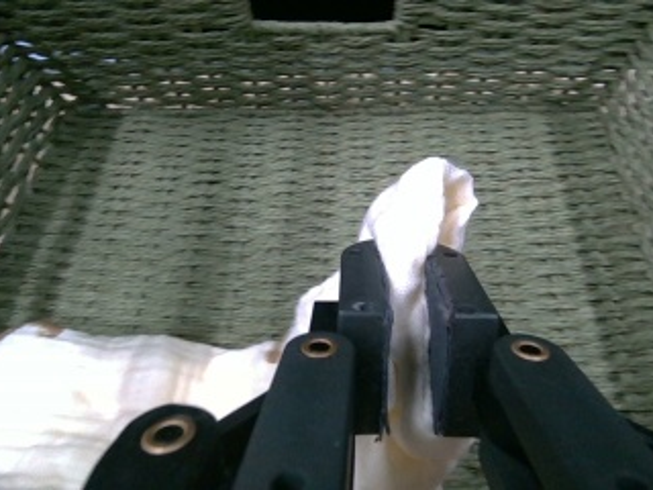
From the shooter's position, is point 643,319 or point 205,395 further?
point 643,319

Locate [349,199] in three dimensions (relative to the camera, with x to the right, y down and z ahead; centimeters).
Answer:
(1.5, -2.9, 27.6)

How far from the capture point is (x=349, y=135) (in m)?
0.299

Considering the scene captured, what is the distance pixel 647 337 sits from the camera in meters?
0.223

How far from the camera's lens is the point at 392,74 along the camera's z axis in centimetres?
28.0

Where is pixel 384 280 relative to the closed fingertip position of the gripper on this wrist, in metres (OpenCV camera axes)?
(-0.004, -0.001, -0.020)

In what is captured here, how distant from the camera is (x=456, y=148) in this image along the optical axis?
29.1 cm

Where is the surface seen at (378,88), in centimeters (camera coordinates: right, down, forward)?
(3.5, -10.3, 29.1)

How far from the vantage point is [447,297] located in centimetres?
8.0

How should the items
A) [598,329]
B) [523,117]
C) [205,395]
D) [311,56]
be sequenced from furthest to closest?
1. [523,117]
2. [311,56]
3. [598,329]
4. [205,395]

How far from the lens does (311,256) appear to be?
10.18 inches

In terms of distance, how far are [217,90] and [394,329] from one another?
9.92 inches

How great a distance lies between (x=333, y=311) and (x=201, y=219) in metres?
0.202

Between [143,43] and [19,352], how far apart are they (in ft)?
0.587

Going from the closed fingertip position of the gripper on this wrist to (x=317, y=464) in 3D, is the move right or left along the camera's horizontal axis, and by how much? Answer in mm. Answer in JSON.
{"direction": "left", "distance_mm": 17}

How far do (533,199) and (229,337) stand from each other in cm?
19.9

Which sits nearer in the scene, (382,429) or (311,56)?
(382,429)

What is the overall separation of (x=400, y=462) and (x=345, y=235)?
178mm

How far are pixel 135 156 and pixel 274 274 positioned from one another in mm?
130

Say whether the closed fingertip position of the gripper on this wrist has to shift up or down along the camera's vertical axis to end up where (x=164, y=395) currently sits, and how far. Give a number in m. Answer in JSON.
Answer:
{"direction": "down", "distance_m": 0.059}

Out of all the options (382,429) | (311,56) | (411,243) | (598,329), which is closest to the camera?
(382,429)

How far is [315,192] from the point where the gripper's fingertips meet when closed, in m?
0.175

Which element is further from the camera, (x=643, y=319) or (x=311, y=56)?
(x=311, y=56)

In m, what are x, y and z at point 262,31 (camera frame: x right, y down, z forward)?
(-0.036, -0.122, 0.255)

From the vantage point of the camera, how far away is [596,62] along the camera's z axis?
0.265m

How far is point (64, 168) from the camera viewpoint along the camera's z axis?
11.67 inches

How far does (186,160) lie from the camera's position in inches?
11.61
